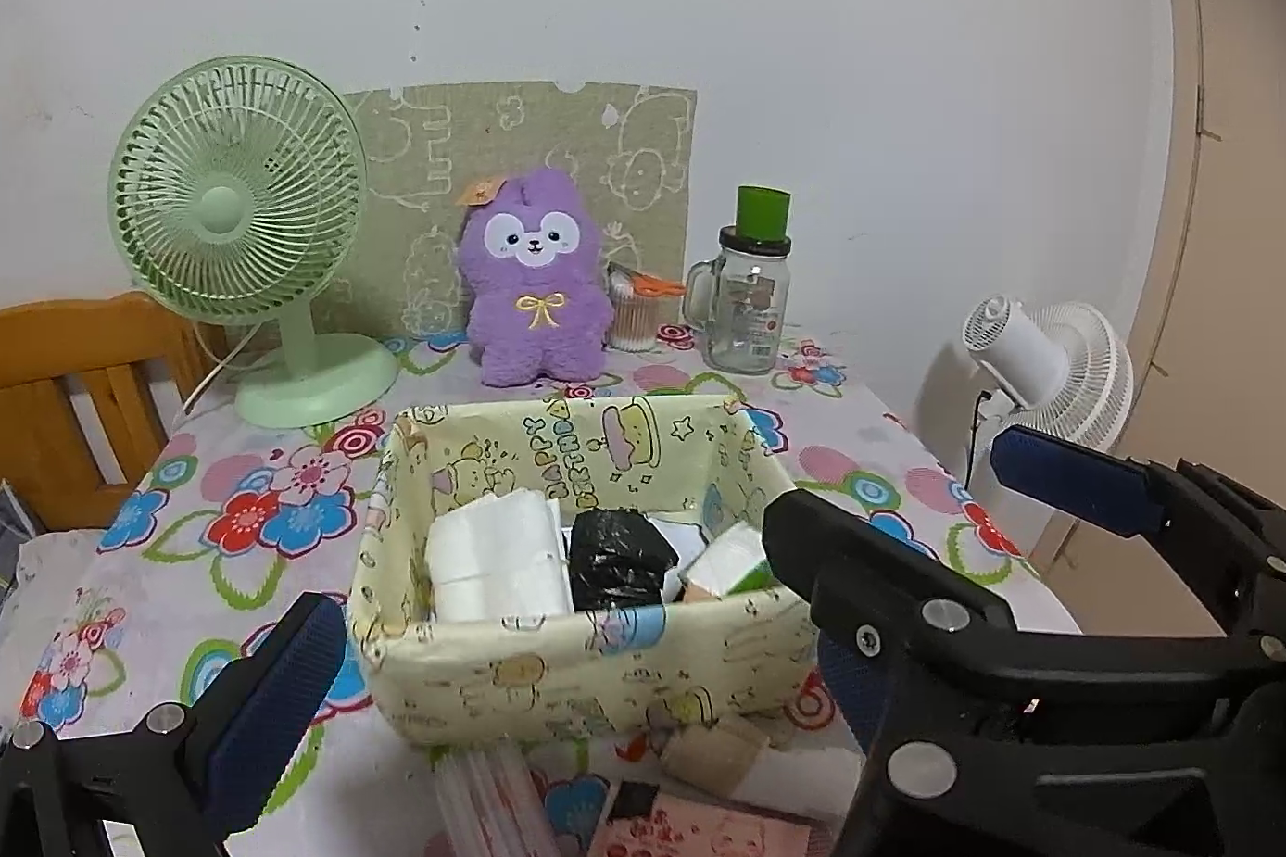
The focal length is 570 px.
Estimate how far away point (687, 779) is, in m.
0.22
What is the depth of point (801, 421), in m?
0.49
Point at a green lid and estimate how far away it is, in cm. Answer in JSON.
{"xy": [760, 207], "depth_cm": 48.3}
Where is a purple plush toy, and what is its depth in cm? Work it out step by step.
Location: (528, 249)
Opposite edges: (470, 285), (596, 270)
Span in the image = sqrt((596 - 470)**2 + (285 - 270)**2) = 127 px
Actual span ~ 12.0 cm
Distance = focal length * actual span / span in the image = 570 * 12.0 / 127 = 53.9 cm
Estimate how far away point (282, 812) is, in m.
0.20
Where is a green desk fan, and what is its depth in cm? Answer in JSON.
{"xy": [240, 170], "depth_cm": 31.2}
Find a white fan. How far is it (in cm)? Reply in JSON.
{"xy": [1064, 367], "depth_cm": 57.1}
